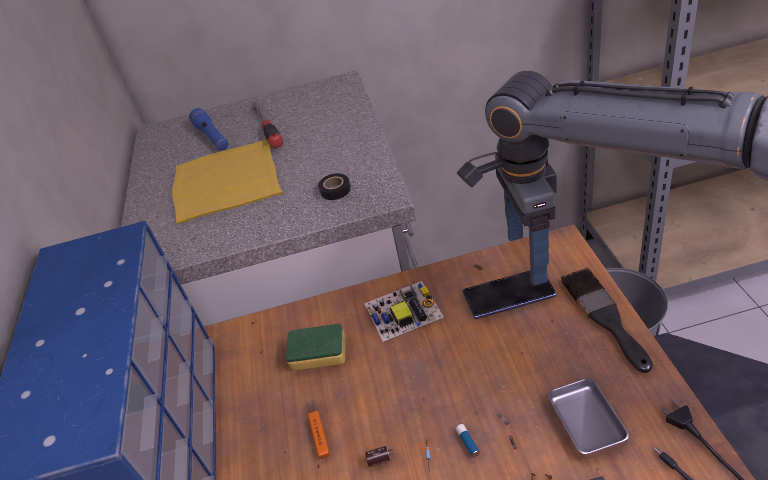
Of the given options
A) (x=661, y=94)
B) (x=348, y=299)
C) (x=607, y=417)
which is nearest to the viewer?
(x=661, y=94)

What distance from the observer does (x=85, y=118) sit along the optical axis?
131.2 cm

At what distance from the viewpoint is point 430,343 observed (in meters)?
1.077

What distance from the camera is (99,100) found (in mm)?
1427

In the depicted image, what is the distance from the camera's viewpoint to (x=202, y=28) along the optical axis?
160.0 centimetres

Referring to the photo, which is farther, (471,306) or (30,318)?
(471,306)

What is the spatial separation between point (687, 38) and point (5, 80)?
4.358 ft

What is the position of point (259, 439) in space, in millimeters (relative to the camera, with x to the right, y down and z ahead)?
(-192, 307, 995)

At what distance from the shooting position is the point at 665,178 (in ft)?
5.438

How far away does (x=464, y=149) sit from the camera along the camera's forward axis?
1991mm

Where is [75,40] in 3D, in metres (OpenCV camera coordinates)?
(-0.658, -0.425, 1.379)

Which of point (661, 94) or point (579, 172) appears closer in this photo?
point (661, 94)

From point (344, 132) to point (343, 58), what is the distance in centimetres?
36.9

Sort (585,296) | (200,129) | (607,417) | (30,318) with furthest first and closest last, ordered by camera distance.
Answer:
(200,129), (585,296), (607,417), (30,318)

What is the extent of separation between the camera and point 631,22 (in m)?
1.836

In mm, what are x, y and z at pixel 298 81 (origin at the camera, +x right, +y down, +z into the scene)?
(-230, -426, 1739)

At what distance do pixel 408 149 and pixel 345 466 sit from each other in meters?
1.184

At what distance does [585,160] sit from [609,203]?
0.831 ft

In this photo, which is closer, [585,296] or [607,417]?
[607,417]

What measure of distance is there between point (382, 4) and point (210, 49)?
452 millimetres

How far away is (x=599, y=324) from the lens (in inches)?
40.78

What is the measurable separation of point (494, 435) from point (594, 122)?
0.461 m

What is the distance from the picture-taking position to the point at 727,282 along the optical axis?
6.715 feet
